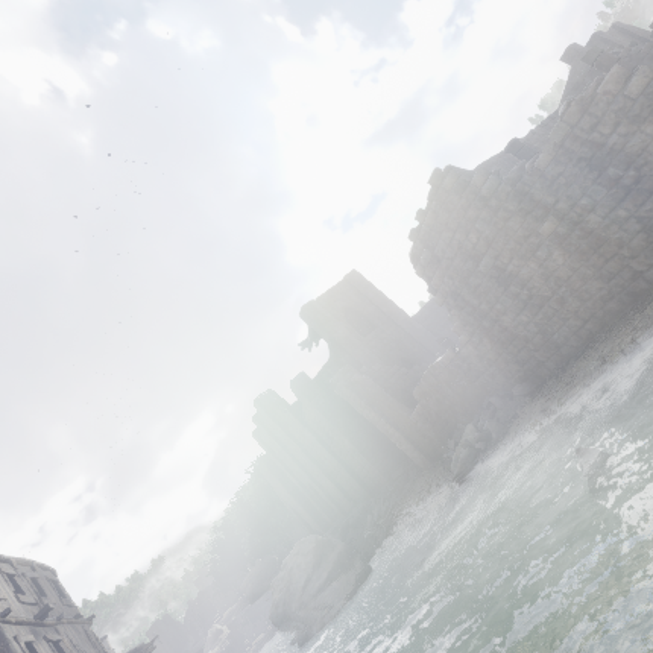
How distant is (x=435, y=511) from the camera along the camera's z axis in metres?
20.9

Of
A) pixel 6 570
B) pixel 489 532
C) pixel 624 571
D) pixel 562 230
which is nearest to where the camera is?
pixel 624 571

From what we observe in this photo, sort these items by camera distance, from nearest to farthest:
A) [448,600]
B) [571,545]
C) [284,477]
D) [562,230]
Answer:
[571,545], [448,600], [562,230], [284,477]

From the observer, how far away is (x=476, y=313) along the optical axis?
18859 millimetres

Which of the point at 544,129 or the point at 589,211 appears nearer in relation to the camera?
the point at 589,211

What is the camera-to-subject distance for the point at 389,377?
2992 centimetres

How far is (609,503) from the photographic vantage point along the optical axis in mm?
9041

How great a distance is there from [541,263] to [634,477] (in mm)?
8342

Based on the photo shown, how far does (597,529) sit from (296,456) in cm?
3802

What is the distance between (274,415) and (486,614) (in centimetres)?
3393

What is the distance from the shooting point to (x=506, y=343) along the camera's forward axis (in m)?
18.7

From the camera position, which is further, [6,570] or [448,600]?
[6,570]

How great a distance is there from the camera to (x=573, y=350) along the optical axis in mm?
16863

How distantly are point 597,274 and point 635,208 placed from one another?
225cm

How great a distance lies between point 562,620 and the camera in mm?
7299

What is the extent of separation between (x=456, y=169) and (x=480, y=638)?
13133 millimetres

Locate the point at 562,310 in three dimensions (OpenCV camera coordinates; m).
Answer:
(7.49, -0.56, 16.28)

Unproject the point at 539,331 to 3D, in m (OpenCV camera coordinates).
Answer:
(7.23, 0.14, 17.35)

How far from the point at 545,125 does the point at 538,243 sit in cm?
1899

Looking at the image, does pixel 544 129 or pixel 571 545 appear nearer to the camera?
pixel 571 545

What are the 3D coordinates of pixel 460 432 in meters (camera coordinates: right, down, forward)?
(6.09, 4.81, 23.24)

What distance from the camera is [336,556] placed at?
28938 millimetres

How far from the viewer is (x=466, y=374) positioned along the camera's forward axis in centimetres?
2108
